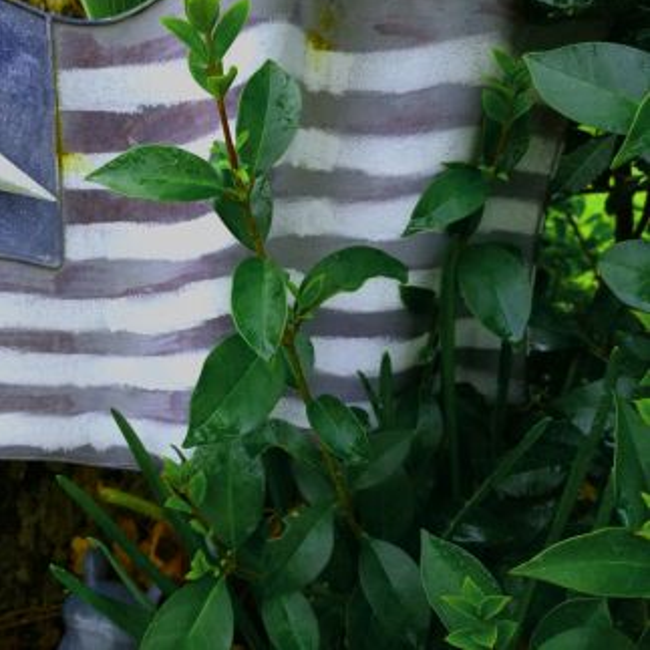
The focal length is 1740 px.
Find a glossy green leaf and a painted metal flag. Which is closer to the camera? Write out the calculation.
Glossy green leaf: at (159, 176), depth ~ 67.4 cm
Painted metal flag: at (91, 264), depth ~ 80.2 cm
Comparison: 67.4 < 80.2
Answer: glossy green leaf
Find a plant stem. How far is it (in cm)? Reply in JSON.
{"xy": [449, 363], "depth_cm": 79.8}
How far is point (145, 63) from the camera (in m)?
0.764
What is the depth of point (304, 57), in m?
0.768
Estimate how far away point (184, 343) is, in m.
0.794
